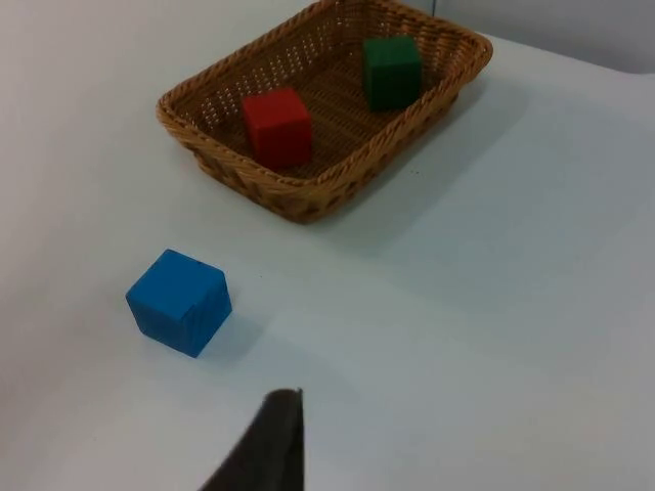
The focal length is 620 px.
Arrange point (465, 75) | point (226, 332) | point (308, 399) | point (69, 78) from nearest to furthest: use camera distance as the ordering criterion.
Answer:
point (308, 399) → point (226, 332) → point (465, 75) → point (69, 78)

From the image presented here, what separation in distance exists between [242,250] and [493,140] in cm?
27.0

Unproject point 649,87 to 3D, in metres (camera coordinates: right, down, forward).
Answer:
(0.336, -0.184, 0.656)

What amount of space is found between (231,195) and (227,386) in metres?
0.193

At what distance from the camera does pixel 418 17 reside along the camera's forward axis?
63.5cm

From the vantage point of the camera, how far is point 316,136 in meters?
0.597

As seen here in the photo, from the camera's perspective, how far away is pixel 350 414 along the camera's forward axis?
0.421 metres

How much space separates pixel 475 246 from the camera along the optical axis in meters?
0.517

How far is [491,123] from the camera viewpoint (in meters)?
0.623

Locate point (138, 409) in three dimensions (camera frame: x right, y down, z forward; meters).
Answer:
(-0.128, 0.100, 0.427)

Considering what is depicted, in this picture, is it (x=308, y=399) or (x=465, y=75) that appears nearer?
(x=308, y=399)

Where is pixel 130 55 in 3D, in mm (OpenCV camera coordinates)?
(-222, -236, 713)

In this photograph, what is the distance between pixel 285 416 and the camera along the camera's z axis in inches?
4.07

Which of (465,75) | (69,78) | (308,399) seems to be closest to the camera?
(308,399)

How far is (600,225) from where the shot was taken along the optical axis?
0.529 m

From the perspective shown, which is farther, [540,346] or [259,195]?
[259,195]

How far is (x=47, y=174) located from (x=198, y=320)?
258 millimetres

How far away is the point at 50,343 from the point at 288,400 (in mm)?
405

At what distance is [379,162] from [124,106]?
284mm

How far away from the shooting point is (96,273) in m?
0.506

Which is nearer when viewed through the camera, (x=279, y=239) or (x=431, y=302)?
(x=431, y=302)

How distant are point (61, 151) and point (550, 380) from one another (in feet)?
1.579

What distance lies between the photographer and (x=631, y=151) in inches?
23.23
